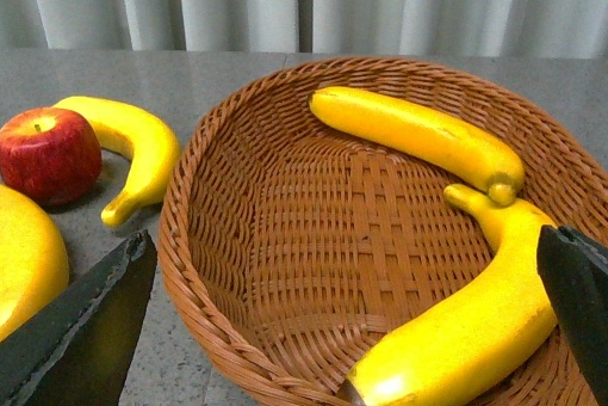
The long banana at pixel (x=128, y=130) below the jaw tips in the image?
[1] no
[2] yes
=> 1
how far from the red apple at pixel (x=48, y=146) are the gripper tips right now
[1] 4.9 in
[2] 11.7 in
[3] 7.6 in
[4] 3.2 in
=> 2
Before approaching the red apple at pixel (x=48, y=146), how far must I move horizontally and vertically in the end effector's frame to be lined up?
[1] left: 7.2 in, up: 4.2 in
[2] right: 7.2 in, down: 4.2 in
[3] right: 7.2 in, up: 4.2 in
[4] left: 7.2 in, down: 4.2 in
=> 4
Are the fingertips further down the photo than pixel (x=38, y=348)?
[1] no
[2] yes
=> 1
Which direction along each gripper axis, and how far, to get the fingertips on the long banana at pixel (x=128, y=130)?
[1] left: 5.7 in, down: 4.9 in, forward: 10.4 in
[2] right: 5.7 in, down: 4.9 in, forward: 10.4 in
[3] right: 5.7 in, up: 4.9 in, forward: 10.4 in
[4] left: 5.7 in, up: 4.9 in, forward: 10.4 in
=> 1
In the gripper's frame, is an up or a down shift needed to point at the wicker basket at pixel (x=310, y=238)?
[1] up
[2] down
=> 2
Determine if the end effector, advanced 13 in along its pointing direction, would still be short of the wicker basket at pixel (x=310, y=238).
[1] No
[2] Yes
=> 1
